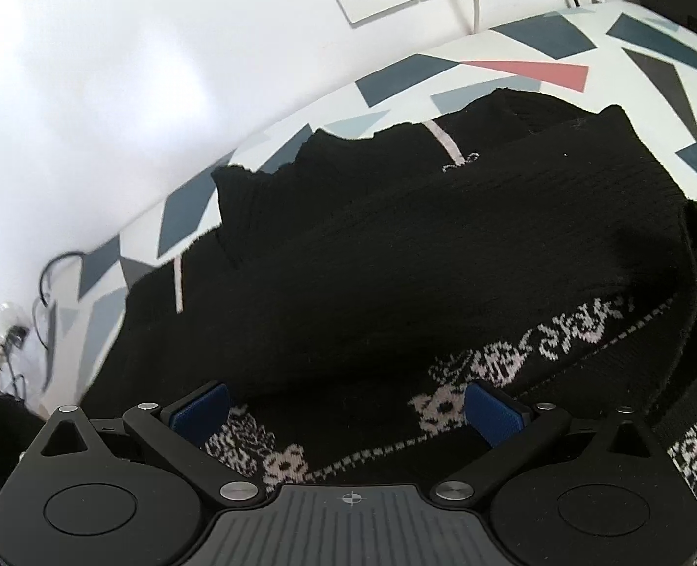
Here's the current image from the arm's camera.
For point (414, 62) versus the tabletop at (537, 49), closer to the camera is the tabletop at (537, 49).
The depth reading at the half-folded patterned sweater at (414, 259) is 20.0 cm.
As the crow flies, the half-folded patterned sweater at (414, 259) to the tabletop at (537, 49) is 29.9 cm.
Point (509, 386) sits 15.6 cm from the camera.
